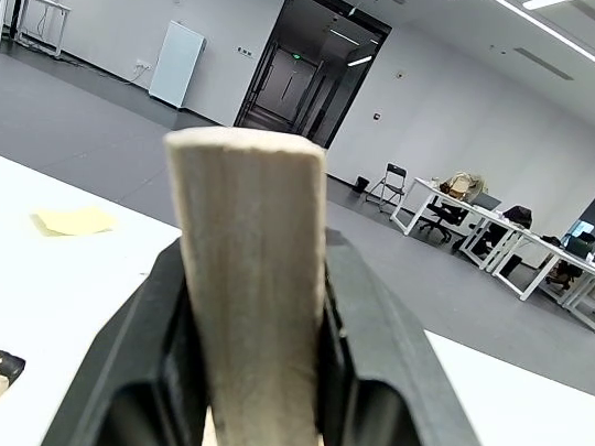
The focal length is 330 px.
**How far does the point at [301, 297] lie from the point of view of this shot? Report lengths in millimetres.**
61

**How far is the point at [38, 254] from me, looking through this camera? Report lengths in millimetres.**
325

**Looking at this photo, is the point at [482, 433] or the point at [89, 270] farther from where the picture was taken?**
point at [482, 433]

**Tell me how far into the scene the point at [53, 396] sits, measured from the camera. Report lengths in millimetres.**
220

